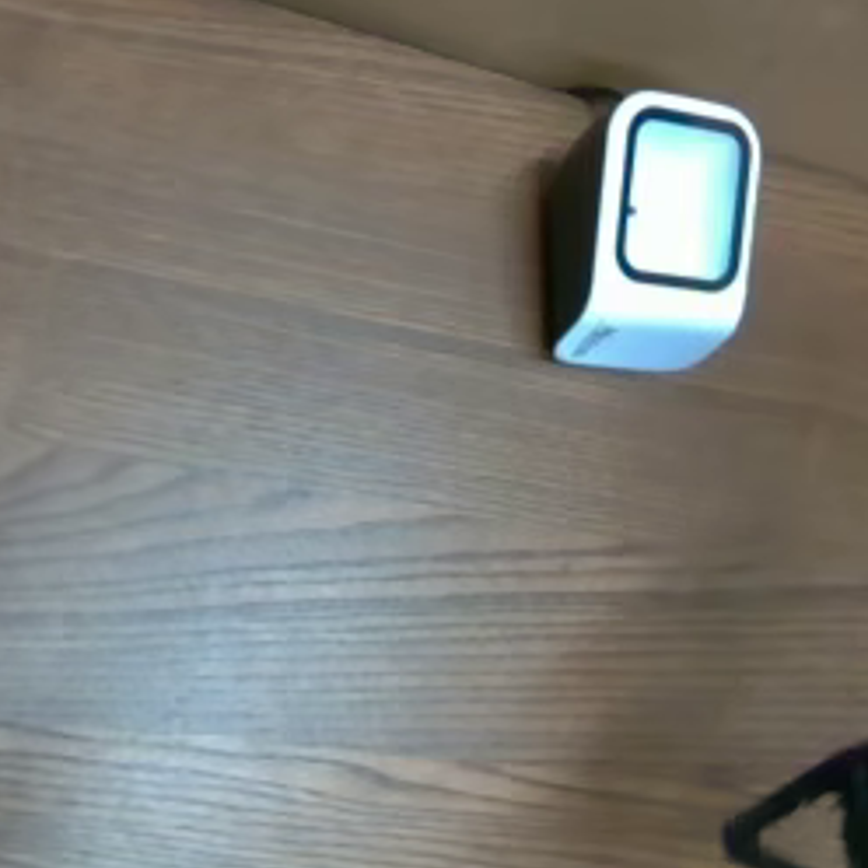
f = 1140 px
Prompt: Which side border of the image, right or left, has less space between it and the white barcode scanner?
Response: Right

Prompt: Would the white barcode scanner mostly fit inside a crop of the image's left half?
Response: No

